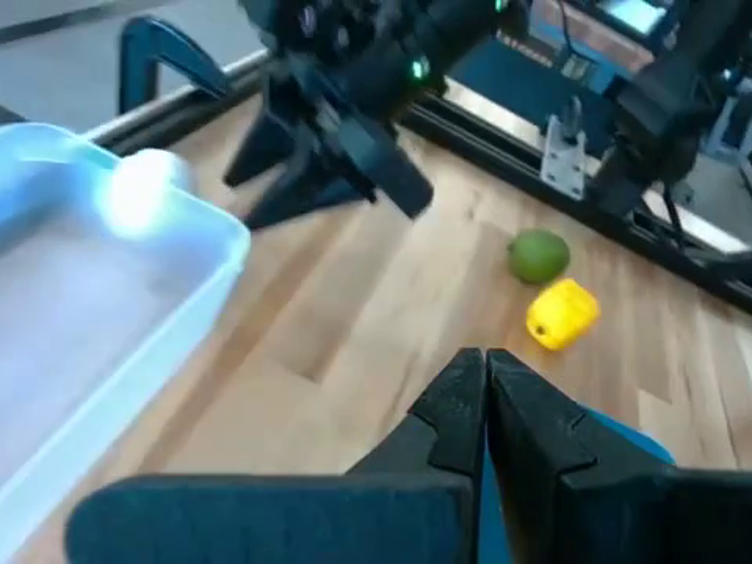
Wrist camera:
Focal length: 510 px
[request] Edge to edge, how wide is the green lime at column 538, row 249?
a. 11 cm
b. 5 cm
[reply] b. 5 cm
